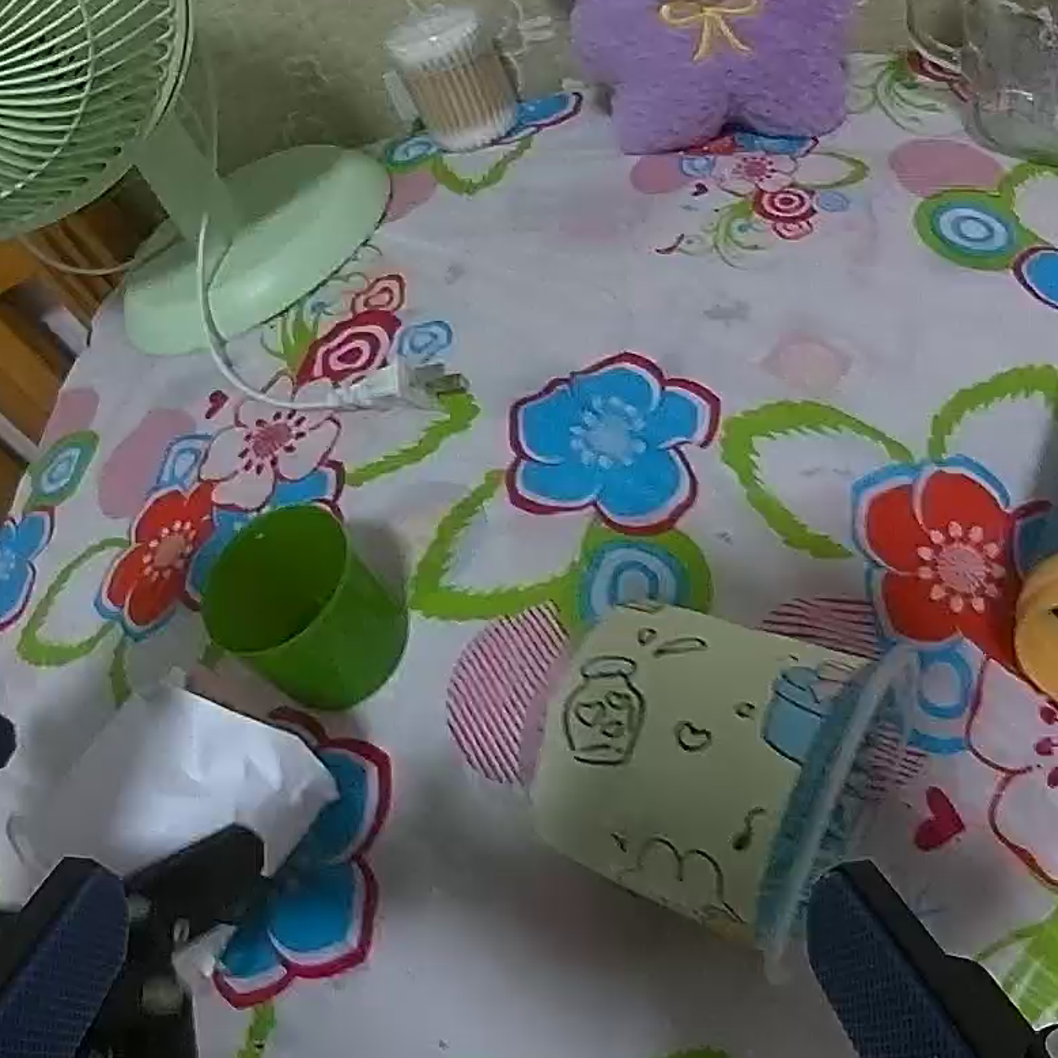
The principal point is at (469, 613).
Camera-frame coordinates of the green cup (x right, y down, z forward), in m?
(-0.063, -0.005, 0.269)
